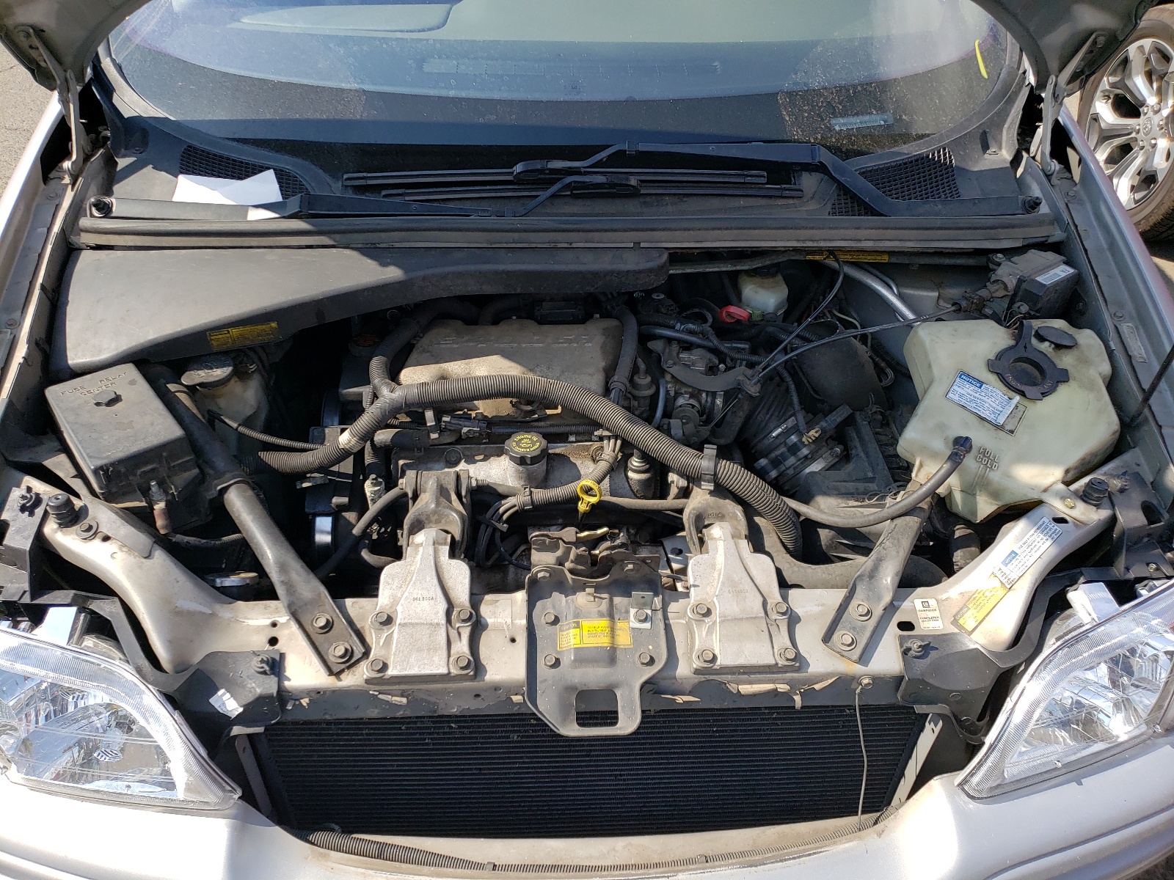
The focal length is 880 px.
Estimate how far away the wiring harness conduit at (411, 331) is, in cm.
121.3
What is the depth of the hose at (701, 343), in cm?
118.8
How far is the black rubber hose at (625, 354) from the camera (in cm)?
120.0
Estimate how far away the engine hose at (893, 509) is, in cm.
108.6
